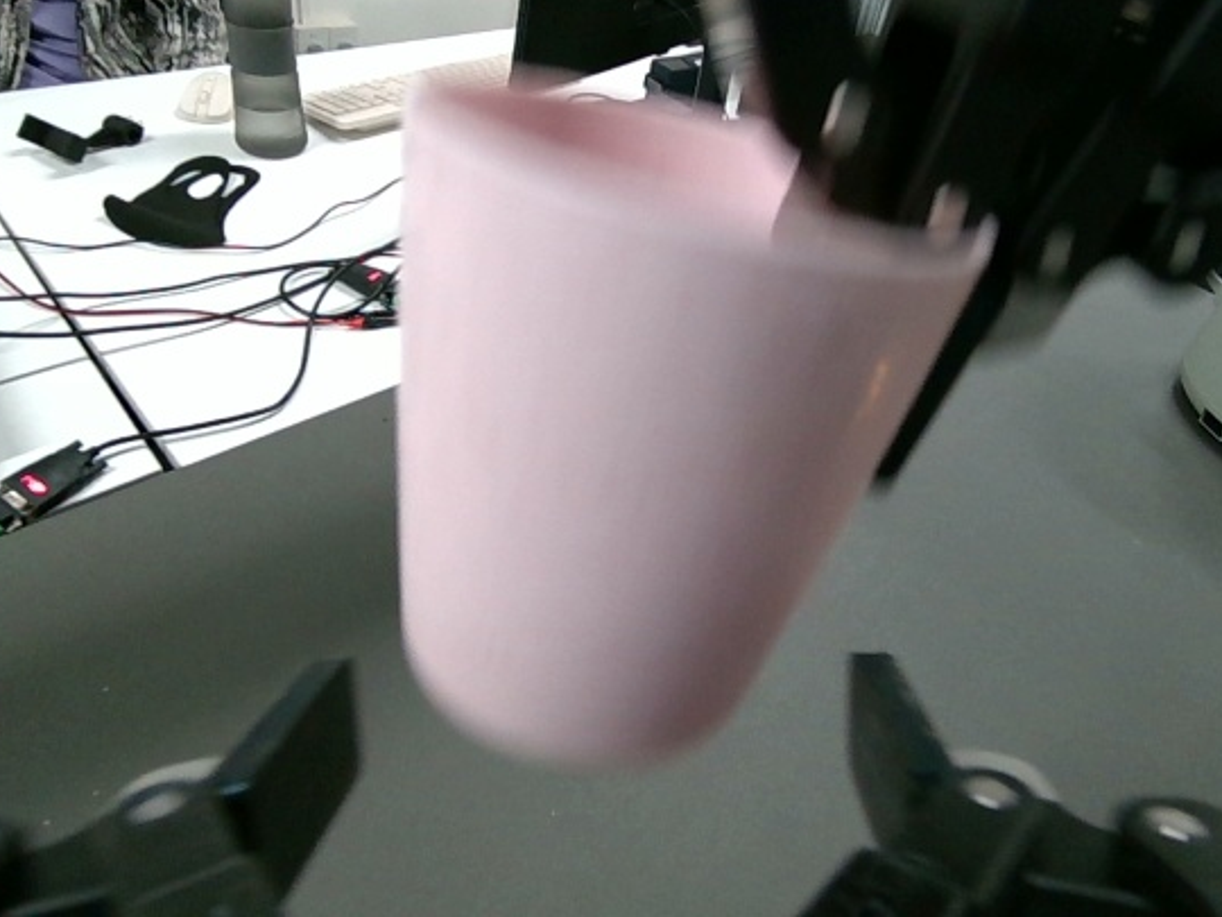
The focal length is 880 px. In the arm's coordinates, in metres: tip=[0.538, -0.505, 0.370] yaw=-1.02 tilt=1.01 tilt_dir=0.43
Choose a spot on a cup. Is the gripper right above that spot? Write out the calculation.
Cup: pixel (655, 417)
Spot straight below the gripper: (602, 732)
Offset right in the picture ≈ -0.001 m
Offset up in the picture ≈ 0.014 m
Picture right, in the arm's axes = (cos(yaw), sin(yaw)) = (cos(-1.02), sin(-1.02)) = (0.523, -0.852)
Picture up, in the arm's axes = (-sin(yaw), cos(yaw)) = (0.852, 0.523)
Move = offset right · picture right + offset up · picture up = -0.001 · (0.523, -0.852) + 0.014 · (0.852, 0.523) = (0.011, 0.008) m
Goal = tip + move = (0.538, -0.505) + (0.011, 0.008) = (0.549, -0.497) m
Distance to move = √(0.011² + 0.008²) = 0.014 m
Lined up (within 0.02 m)? 0.014 < 0.02, so yes
